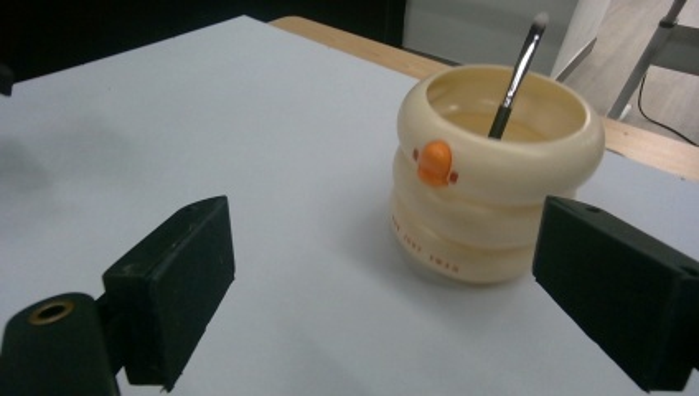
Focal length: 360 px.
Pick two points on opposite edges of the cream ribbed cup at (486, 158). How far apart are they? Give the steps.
Actual size ≈ 12.7 cm
Endpoints: (432, 268), (529, 73)
Size in pixels = sqrt((529 - 432)^2 + (268 - 73)^2) = 218 px
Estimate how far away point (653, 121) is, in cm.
151.2
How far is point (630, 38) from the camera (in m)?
2.167
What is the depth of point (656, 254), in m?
0.066
